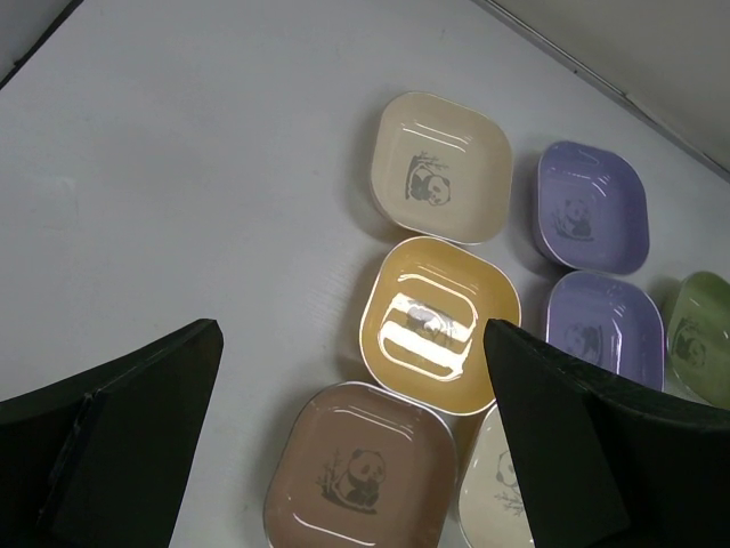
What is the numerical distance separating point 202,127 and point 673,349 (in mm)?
549

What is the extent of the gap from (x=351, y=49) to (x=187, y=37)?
0.521 ft

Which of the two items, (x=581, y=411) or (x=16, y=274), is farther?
(x=16, y=274)

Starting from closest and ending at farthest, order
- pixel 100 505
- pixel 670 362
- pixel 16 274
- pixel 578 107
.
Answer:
pixel 100 505 < pixel 16 274 < pixel 670 362 < pixel 578 107

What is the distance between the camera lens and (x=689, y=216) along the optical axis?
0.554 metres

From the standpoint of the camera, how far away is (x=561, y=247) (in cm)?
48.4

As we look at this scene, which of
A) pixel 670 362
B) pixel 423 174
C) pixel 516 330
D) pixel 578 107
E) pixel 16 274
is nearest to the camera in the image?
pixel 516 330

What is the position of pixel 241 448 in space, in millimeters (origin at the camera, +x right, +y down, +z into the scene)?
(-101, 133, 352)

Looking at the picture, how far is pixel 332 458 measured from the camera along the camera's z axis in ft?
1.209

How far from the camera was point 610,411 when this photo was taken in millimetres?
75

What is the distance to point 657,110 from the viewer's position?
0.577m

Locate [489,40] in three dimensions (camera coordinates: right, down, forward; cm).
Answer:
(14.3, -28.1, 51.9)

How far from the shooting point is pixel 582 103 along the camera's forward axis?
541mm

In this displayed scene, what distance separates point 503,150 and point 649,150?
0.245 metres

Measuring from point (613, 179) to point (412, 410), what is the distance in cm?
35.6

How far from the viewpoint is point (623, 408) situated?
2.91 inches

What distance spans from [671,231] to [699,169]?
115 millimetres

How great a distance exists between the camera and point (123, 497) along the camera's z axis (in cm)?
9.2

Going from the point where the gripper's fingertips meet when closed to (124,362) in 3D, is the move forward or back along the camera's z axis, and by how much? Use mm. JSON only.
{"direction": "back", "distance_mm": 46}

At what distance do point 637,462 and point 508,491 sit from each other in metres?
0.390

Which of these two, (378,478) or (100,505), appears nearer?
(100,505)

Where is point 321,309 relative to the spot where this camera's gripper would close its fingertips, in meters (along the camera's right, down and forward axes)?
(-0.035, 0.010, 0.243)

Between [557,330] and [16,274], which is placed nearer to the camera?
[16,274]

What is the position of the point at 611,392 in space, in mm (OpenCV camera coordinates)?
(47, 21, 85)

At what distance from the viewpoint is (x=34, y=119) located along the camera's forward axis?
1.170ft

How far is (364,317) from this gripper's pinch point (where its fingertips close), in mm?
226

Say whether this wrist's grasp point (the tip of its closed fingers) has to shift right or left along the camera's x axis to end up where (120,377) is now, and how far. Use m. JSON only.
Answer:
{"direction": "left", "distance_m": 0.047}
